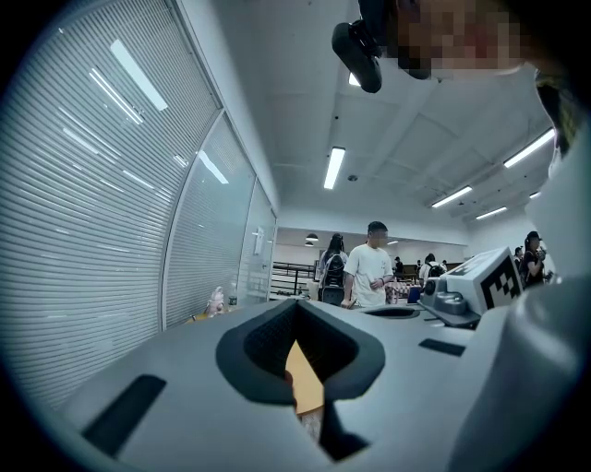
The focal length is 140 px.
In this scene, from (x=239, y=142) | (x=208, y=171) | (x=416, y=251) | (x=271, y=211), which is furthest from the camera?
(x=416, y=251)

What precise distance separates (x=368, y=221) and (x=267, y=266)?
3280 mm

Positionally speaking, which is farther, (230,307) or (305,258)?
(305,258)

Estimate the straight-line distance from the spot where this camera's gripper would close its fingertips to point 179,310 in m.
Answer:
1.116

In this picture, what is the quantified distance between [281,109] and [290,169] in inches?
67.85

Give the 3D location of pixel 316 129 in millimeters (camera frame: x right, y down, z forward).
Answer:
(402, -2065, 2360)

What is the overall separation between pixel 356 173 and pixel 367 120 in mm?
1647

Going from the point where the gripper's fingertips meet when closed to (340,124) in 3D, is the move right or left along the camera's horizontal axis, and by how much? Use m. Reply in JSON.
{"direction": "right", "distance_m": 0.834}

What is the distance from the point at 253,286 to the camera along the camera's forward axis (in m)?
2.327

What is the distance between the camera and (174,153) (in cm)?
59.1

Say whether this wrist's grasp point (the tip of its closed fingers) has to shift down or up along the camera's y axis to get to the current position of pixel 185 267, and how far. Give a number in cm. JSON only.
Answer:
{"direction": "down", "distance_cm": 18.2}

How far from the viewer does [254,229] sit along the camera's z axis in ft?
7.040

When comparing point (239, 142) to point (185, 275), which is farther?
point (239, 142)

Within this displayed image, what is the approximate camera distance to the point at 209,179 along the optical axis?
37.83 inches

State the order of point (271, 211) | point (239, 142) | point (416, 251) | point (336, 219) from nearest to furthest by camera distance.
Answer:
point (239, 142), point (271, 211), point (336, 219), point (416, 251)

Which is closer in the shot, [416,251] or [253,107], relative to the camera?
[253,107]

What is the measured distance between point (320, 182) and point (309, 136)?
174.5 cm

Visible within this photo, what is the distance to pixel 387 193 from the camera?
416.9 centimetres

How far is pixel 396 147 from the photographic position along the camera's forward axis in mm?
2368

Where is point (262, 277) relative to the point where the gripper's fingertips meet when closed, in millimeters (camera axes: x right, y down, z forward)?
(-727, 890, 2795)

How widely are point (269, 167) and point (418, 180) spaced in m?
4.202

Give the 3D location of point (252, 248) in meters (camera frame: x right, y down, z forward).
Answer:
(-0.682, 0.232, 2.133)

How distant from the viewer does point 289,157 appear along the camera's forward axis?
3187 millimetres

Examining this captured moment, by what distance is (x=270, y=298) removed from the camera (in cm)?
374.9

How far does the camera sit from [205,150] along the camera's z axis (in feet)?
2.766

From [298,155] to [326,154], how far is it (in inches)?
26.20

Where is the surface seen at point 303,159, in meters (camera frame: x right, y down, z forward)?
(0.188, -1.861, 3.256)
